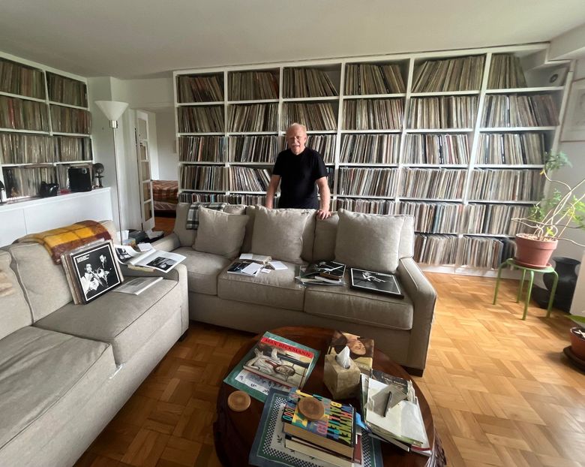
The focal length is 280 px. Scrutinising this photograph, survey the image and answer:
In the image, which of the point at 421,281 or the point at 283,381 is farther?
the point at 421,281

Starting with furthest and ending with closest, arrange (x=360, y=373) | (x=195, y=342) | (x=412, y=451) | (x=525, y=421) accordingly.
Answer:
(x=195, y=342), (x=525, y=421), (x=360, y=373), (x=412, y=451)

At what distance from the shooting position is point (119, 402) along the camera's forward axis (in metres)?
1.29

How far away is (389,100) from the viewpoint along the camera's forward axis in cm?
299

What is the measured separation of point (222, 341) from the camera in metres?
1.91

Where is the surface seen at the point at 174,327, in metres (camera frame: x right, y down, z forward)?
(-0.73, 0.58, 1.75)

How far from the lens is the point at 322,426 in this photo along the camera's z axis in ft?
2.85

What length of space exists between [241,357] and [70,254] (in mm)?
1074

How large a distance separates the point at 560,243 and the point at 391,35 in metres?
2.47

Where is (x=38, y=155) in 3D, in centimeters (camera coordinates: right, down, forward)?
(-287, -88, 320)

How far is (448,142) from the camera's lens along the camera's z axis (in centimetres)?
293

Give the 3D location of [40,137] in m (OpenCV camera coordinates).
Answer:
(-2.86, -1.09, 3.22)

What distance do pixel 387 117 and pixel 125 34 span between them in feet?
8.39

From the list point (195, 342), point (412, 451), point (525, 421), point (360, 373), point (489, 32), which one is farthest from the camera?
point (489, 32)

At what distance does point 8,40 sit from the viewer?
8.45ft

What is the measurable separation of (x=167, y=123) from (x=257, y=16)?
18.8 ft

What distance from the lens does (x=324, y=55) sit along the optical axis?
2.95 m

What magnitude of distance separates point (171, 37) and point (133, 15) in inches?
15.8

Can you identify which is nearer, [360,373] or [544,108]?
[360,373]

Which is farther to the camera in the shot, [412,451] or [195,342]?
[195,342]

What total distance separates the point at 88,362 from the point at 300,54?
3063 millimetres

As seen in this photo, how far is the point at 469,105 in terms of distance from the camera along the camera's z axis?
2826 mm

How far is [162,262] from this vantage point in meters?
1.86
